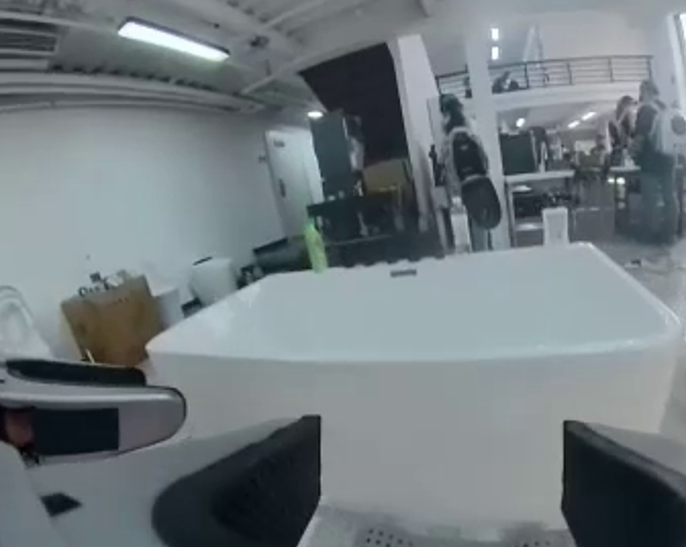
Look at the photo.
How far away does point 425,1 sit from the point where this was shot? Answer: 239 centimetres
distance camera point 366,256 Answer: 374 centimetres
What's the 3D distance point 366,256 to point 223,115? Answer: 309 centimetres
Tell me: point 642,239 or point 305,176, which is nearer the camera? Answer: point 642,239
What is the depth value of point 568,266? Answer: 84 centimetres
If I'm looking through this camera, how far away is point 223,115? Answer: 447 centimetres
What's the distance from my viewpoint to point 366,15? Answer: 291 centimetres
Tell me how far it is between point 366,15 and point 568,266. Answer: 358 centimetres
